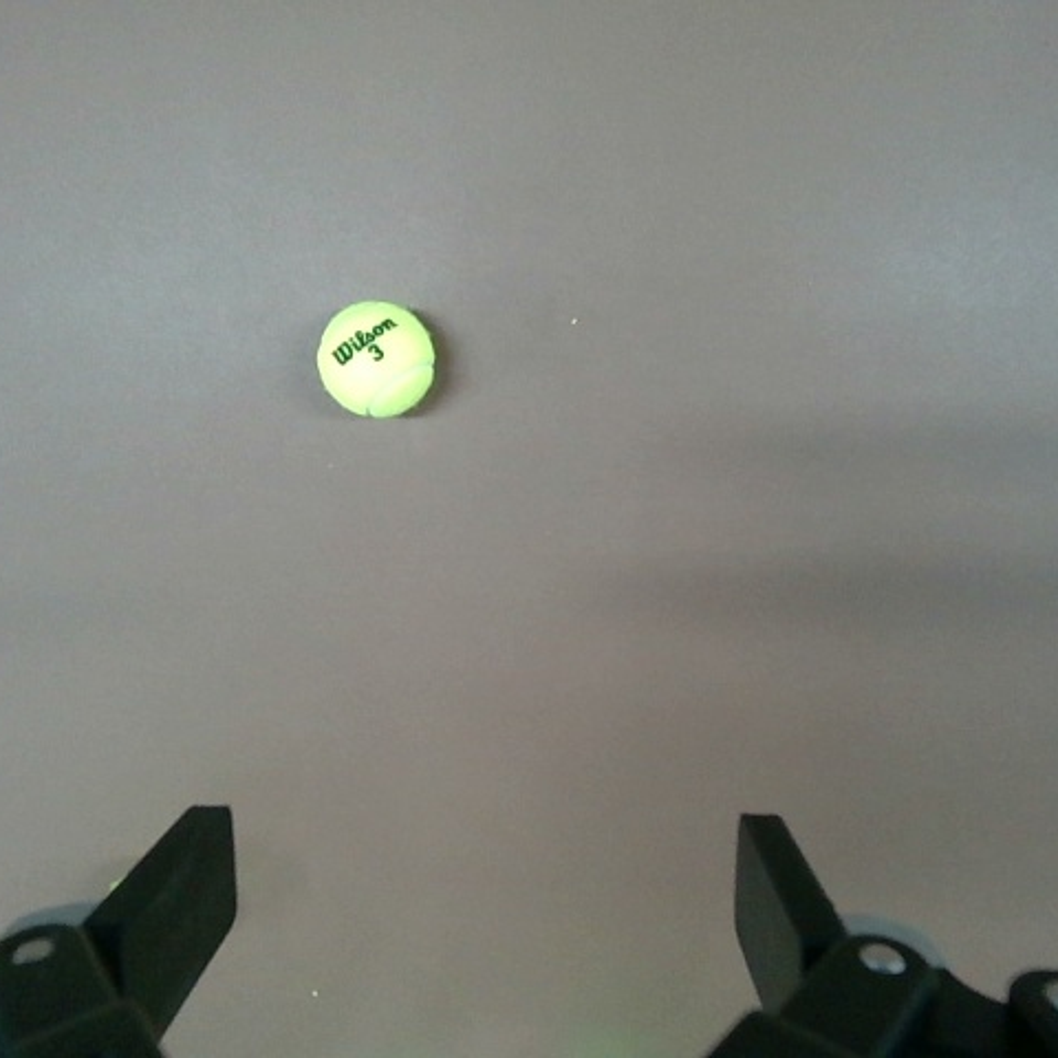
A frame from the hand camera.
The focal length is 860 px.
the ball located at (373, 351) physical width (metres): 0.07
